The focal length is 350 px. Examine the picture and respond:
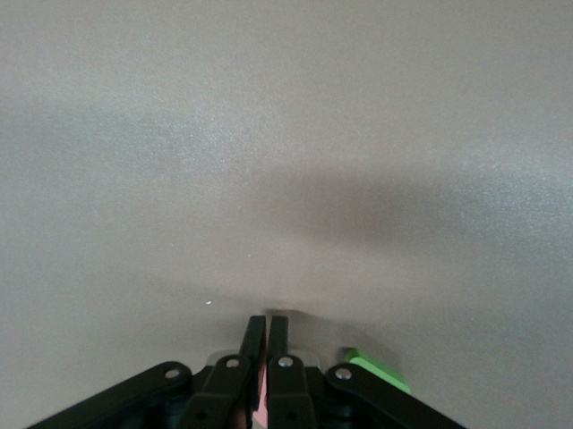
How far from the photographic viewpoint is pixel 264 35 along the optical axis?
0.495 ft

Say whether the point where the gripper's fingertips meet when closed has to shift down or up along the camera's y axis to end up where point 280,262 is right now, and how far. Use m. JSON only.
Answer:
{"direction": "up", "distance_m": 0.041}

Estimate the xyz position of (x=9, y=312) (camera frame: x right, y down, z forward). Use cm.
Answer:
(-14.7, 4.9, 18.1)

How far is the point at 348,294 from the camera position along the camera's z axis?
0.163 m

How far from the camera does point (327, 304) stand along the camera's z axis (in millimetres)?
164

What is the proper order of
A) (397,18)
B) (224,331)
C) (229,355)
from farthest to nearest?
(224,331) → (397,18) → (229,355)

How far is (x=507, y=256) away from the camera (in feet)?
0.506

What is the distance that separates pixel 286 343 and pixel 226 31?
0.135m

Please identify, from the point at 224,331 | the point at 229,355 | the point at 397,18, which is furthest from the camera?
the point at 224,331

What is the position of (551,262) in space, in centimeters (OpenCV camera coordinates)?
(11.7, 2.0, 15.3)

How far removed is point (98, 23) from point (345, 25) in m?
0.112

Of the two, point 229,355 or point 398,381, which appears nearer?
point 229,355

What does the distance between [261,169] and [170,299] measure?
0.079m

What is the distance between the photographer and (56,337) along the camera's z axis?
0.180 meters

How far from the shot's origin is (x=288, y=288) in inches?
6.50

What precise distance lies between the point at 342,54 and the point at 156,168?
0.324 ft

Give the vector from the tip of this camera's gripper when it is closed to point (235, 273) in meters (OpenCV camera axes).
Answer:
(-0.016, -0.036, 0.002)

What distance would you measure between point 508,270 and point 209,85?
15.8 cm

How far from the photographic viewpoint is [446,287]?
15.8cm

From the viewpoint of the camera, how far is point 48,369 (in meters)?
0.183

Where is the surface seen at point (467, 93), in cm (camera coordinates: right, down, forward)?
(7.6, -5.3, 14.7)

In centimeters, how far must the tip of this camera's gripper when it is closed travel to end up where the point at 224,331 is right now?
2.4

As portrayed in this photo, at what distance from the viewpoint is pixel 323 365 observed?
16.8 cm

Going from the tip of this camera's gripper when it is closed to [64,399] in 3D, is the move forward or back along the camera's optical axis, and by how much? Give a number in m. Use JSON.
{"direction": "forward", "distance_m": 0.020}

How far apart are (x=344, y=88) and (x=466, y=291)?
0.107 metres

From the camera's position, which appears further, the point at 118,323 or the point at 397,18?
the point at 118,323
